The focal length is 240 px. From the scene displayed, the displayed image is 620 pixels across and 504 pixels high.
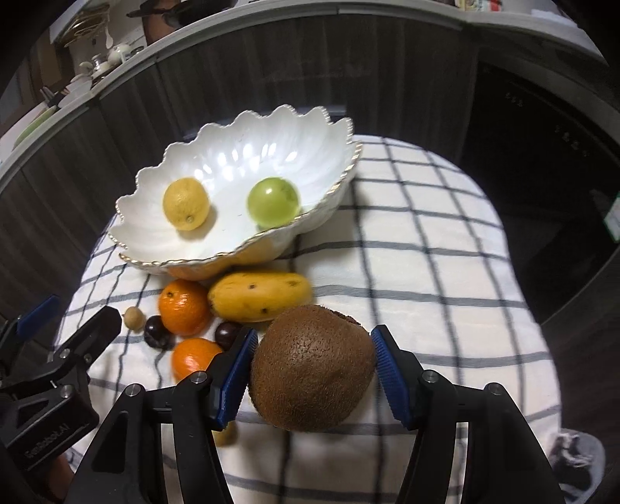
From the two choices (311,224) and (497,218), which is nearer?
(311,224)

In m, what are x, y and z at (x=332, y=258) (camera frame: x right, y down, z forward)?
(0.016, -0.007, 0.212)

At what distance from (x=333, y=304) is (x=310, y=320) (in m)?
0.090

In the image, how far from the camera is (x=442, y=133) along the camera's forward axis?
62.9 cm

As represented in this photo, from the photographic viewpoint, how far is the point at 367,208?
9.71 inches

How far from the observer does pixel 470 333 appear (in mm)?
154

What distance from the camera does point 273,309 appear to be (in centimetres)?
15.3

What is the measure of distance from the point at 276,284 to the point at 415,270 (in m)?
0.119

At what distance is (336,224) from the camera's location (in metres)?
0.237

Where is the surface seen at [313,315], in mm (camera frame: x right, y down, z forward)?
(0, 21, 102)

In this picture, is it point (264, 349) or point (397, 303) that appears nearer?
point (264, 349)

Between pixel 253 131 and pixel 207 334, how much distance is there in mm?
294

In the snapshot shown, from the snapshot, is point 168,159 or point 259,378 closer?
point 259,378

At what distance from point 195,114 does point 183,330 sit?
2.674 feet

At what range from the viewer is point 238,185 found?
0.294 m

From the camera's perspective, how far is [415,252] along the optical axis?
20.6 cm

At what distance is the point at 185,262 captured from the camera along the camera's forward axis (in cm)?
14.0

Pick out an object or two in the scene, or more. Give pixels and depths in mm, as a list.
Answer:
- brown kiwi [312,366]: 83 mm
- green fruit [273,201]: 197 mm
- white scalloped bowl [321,131]: 264 mm
- lemon [186,203]: 211 mm
- mango [259,296]: 151 mm
- checked cloth [426,240]: 212 mm
